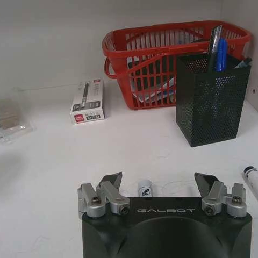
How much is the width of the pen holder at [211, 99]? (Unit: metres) 0.096
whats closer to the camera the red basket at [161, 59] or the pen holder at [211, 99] pen holder
